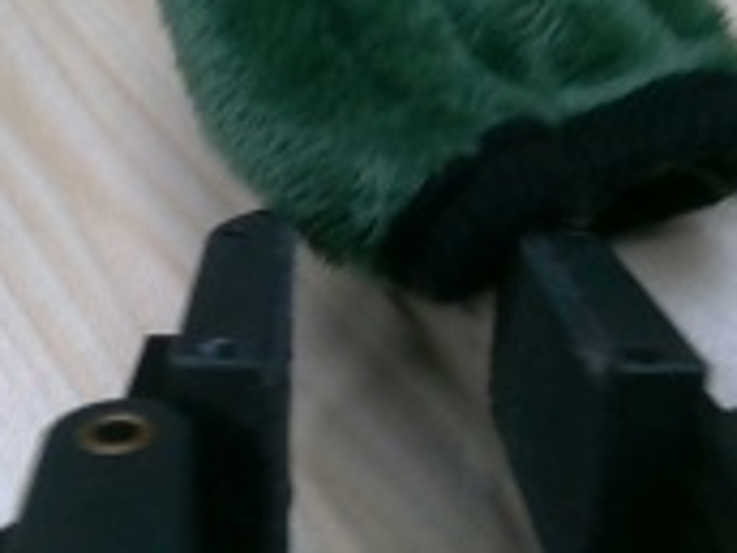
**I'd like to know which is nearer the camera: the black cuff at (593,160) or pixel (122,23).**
It looks like the black cuff at (593,160) is nearer.

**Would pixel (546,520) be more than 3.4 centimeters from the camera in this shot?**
Yes

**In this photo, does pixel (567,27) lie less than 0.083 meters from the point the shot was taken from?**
No

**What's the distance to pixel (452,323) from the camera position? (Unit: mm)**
Close to 120 millimeters.

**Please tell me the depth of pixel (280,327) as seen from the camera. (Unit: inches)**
Roughly 3.0 inches.

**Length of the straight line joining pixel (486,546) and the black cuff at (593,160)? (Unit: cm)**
It's about 4.7 centimeters.

